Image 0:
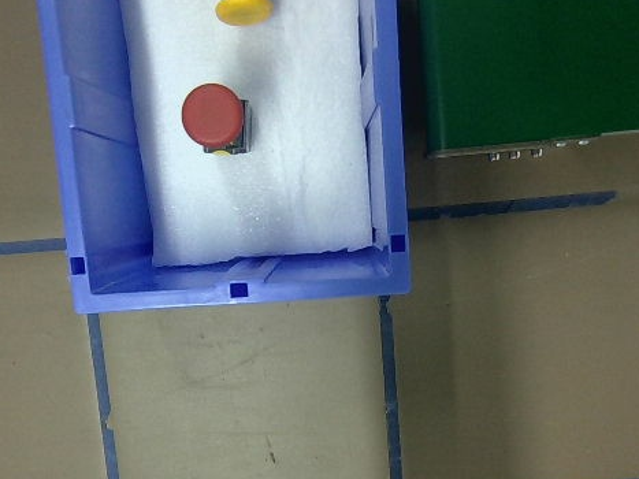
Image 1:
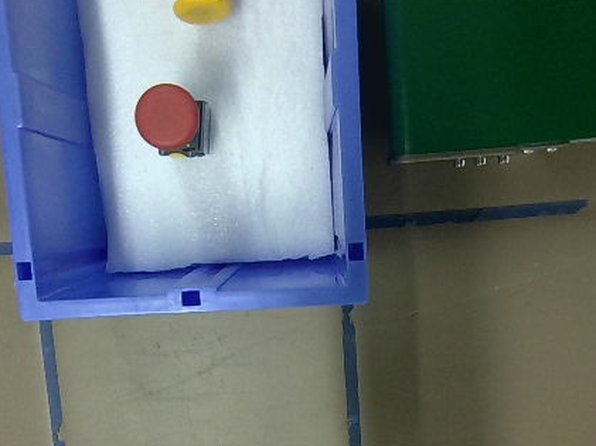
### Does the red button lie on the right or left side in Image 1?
Left

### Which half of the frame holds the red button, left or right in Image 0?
Left

